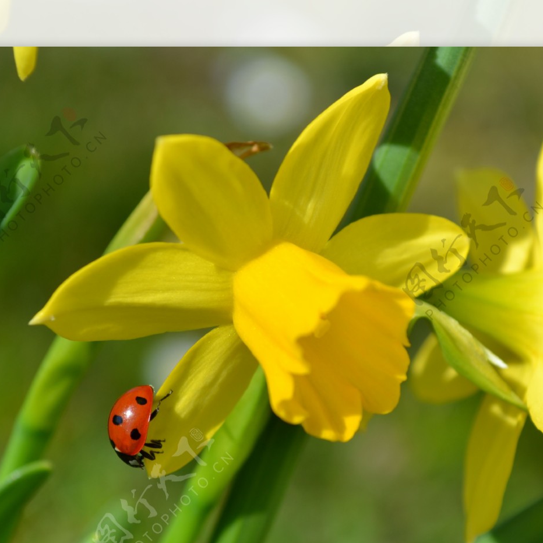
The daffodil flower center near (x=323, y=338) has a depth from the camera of 12 centimetres.
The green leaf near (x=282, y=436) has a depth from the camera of 13 centimetres.
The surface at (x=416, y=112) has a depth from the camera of 12 centimetres.
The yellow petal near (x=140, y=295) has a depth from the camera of 12 centimetres.
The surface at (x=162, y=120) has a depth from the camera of 15 centimetres.
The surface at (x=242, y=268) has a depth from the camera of 12 centimetres.
